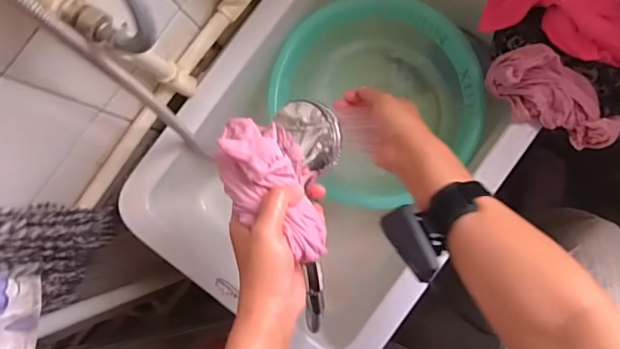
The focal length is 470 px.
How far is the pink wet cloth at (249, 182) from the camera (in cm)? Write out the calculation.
Endpoints: (247, 117), (297, 263)
True size ≈ 13.8 cm
Size in pixels = √((297 − 247)² + (263 − 117)²) = 154 px
Depth = focal length × true size / size in pixels = 470 × 13.8 / 154 = 42.1 cm
